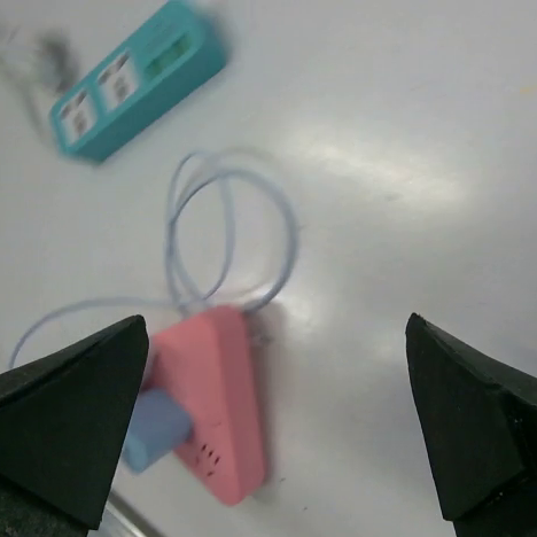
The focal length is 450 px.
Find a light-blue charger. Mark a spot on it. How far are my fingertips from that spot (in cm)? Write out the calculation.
Where the fingertips would meet: at (274, 329), depth: about 14.9 cm
Light-blue charger: at (174, 52), depth: about 31.4 cm
Ahead = object depth - fingertip depth = 31.4 - 14.9 = 16.5 cm
Right of the fingertips: about -7.6 cm
Down from the fingertips: about -17.4 cm
Distance = sqrt(ahead^2 + right^2 + down^2) = sqrt(16.5^2 + (-7.6)^2 + (-17.4)^2) = 25.2 cm
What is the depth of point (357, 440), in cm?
29.5
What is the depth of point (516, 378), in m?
0.093
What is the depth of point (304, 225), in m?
0.307
